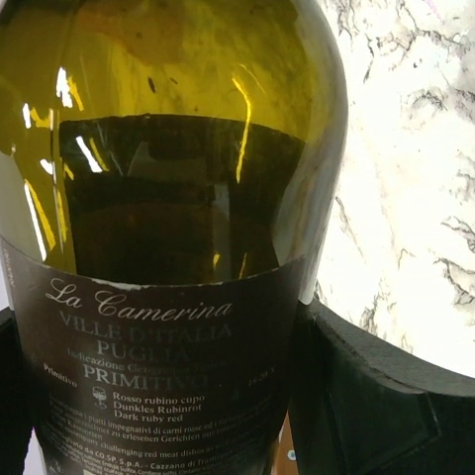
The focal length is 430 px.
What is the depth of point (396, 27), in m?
0.261
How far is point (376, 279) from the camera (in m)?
0.321
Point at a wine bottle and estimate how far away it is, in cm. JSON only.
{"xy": [160, 104], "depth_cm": 7.1}
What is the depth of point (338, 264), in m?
0.352
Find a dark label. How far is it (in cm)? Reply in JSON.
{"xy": [157, 358], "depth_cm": 7.6}
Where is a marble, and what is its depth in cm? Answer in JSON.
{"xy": [461, 262], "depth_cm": 26.1}
